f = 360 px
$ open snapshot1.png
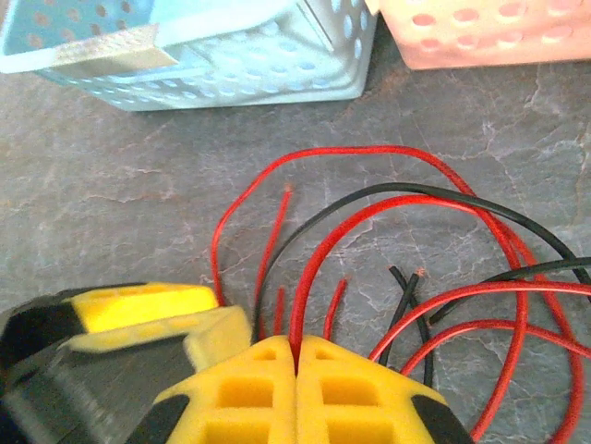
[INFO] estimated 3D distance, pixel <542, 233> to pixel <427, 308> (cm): 4.9
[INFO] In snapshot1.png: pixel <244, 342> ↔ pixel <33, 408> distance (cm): 6.9
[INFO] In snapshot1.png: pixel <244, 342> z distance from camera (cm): 14.4
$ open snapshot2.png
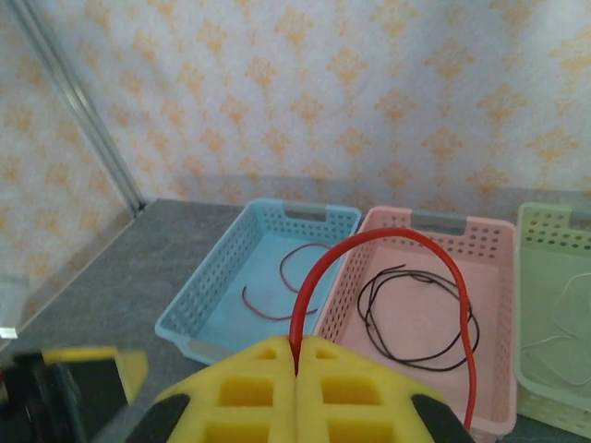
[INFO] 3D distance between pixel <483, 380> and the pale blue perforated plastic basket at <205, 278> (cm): 39.9
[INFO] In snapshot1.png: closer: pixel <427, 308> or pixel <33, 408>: pixel <33, 408>
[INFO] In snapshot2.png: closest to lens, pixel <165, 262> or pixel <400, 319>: pixel <400, 319>
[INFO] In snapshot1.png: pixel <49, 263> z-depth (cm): 29.2
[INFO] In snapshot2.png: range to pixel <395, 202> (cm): 65.4
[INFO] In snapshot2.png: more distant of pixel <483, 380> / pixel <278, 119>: pixel <278, 119>
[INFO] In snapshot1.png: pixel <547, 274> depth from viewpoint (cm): 13.4
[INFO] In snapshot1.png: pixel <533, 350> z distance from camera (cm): 13.2
